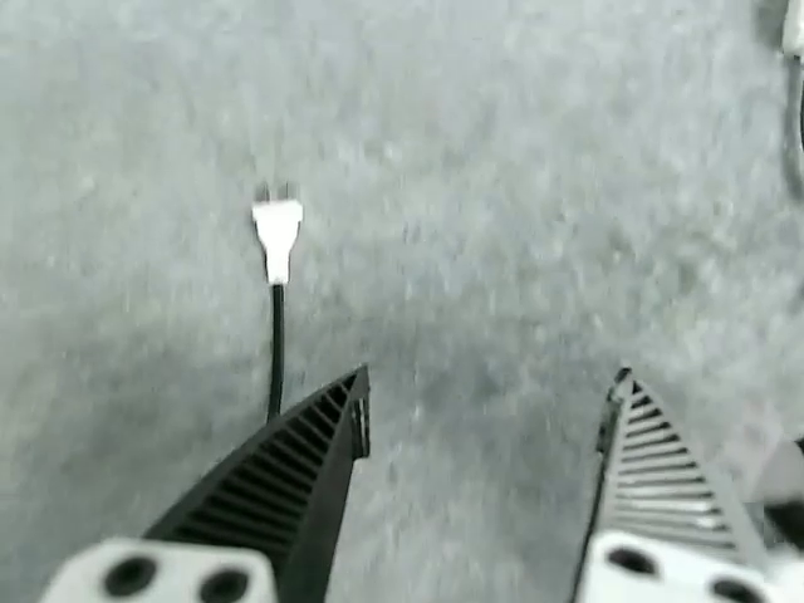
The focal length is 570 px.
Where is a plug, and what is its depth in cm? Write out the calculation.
Pixel: (278, 216)
Edges: (258, 234), (297, 234)
Apparent span = 297 - 258 = 39 px
Real span ≈ 1.9 cm
Depth = focal length × real span / apparent span = 570 × 1.9 / 39 = 27.8 cm
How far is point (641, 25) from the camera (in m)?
0.29
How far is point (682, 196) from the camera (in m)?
0.26
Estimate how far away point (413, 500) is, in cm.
24.1
